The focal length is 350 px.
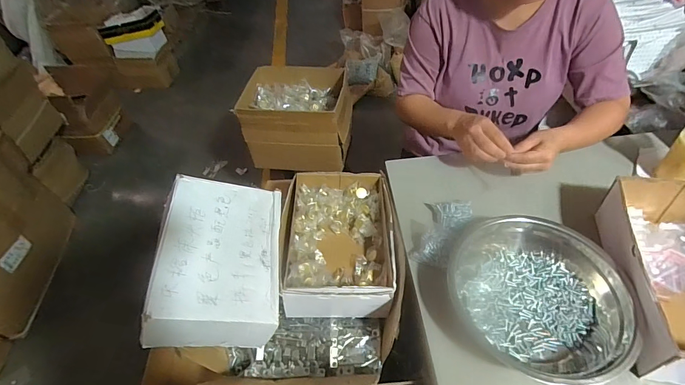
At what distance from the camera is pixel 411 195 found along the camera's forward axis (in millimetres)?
704

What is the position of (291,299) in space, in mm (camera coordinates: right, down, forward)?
(-93, 195, 647)

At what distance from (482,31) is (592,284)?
0.529m

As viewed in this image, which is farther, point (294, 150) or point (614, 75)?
point (294, 150)

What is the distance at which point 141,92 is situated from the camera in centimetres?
206.9

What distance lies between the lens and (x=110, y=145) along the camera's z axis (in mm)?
1904

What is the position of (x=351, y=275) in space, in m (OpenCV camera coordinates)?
(0.017, 0.159, 0.681)

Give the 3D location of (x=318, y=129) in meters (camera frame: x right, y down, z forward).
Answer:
(-0.070, -0.184, 1.040)

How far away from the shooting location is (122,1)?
2.110 m

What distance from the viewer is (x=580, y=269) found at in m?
0.577

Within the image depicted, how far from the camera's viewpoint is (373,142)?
224.1cm

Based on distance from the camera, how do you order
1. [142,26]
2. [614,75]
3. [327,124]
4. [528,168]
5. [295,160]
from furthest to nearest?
[142,26]
[295,160]
[327,124]
[614,75]
[528,168]

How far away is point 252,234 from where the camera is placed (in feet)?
2.141

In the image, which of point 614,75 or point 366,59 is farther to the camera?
point 366,59

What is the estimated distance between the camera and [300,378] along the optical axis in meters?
0.620

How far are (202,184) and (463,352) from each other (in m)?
0.525

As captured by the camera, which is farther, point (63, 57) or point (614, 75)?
point (63, 57)

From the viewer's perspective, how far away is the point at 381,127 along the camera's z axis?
7.277ft

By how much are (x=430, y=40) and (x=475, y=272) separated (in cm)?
50.5

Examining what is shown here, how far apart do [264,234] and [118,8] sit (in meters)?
2.186

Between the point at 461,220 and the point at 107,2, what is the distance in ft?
7.959

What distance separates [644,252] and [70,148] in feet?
6.953

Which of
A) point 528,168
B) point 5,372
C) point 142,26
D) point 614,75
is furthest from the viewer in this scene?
point 142,26
